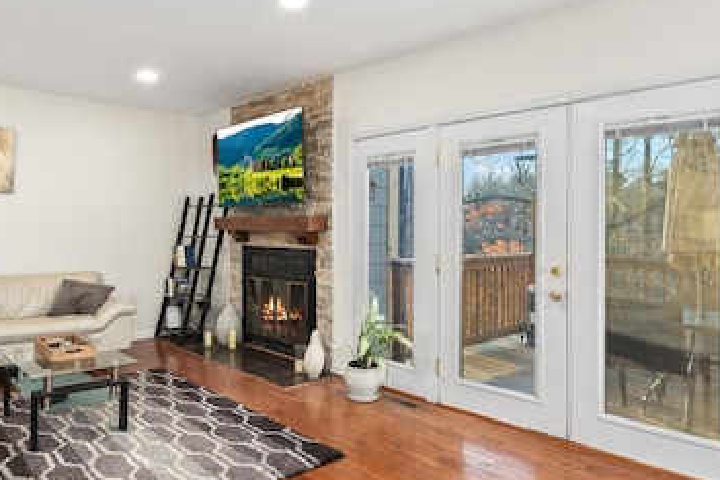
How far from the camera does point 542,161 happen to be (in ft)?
11.3

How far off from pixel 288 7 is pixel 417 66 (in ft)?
4.03

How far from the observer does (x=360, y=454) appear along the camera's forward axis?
3044 millimetres

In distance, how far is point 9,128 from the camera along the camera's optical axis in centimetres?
468

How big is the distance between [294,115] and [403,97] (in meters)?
1.05

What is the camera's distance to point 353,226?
178 inches

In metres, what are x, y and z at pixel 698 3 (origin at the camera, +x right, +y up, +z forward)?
(1.65, 1.19, 2.93)

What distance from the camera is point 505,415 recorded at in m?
3.65

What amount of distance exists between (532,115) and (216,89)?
296 cm

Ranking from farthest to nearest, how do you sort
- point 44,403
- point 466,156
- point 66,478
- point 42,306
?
1. point 42,306
2. point 466,156
3. point 44,403
4. point 66,478

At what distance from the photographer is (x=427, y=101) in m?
4.00

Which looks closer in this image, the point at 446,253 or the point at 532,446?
the point at 532,446

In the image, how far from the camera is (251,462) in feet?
9.23

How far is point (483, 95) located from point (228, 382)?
9.44ft

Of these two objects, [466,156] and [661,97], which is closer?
[661,97]

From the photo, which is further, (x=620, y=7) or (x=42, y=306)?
(x=42, y=306)

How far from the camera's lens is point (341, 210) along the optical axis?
4.62 m

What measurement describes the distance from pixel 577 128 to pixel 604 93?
0.74 ft

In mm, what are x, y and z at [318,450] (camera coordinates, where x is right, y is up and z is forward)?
(-255, -1185, 3022)

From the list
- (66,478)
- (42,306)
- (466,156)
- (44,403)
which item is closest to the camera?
(66,478)

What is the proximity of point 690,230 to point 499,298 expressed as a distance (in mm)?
1134

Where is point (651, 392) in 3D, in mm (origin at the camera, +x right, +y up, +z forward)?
(1526, -820, 3143)

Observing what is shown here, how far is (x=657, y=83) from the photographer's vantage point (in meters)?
3.02
